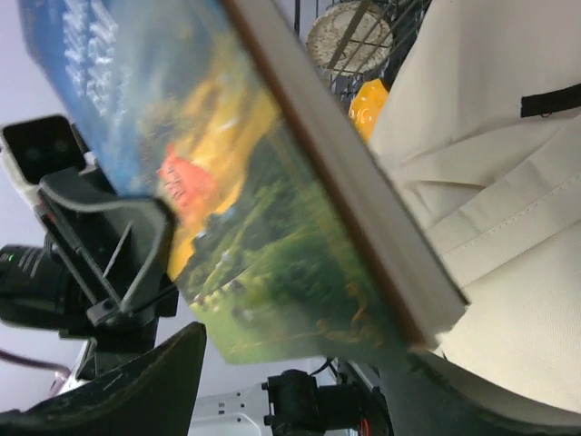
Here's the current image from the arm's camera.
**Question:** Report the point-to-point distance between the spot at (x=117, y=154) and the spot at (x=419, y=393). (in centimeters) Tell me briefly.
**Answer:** The estimated distance from the spot at (x=419, y=393) to the spot at (x=117, y=154) is 16.6 cm.

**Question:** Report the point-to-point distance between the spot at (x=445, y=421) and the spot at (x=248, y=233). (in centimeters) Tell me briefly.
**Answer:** The estimated distance from the spot at (x=248, y=233) to the spot at (x=445, y=421) is 8.3 cm.

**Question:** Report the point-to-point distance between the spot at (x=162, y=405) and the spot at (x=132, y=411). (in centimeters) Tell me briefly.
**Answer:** The estimated distance from the spot at (x=132, y=411) to the spot at (x=162, y=405) is 2.0 cm.

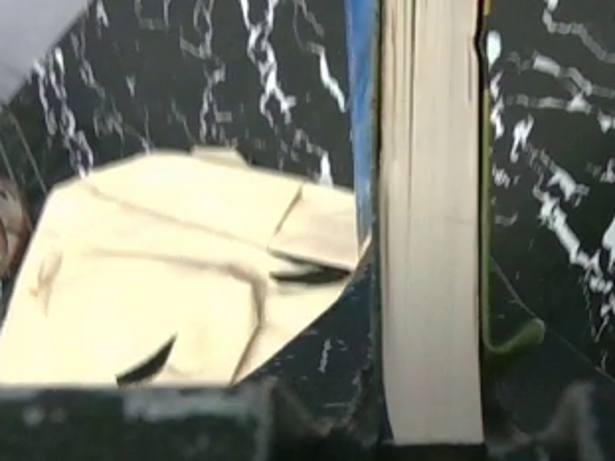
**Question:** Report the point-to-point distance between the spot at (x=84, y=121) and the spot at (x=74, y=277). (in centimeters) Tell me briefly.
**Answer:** The estimated distance from the spot at (x=74, y=277) to the spot at (x=84, y=121) is 21.4 cm.

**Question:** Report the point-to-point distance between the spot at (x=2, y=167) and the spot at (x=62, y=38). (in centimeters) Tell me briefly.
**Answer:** The estimated distance from the spot at (x=62, y=38) to the spot at (x=2, y=167) is 13.0 cm.

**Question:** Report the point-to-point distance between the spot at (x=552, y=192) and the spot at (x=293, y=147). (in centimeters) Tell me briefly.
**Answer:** The estimated distance from the spot at (x=293, y=147) to the spot at (x=552, y=192) is 19.1 cm.

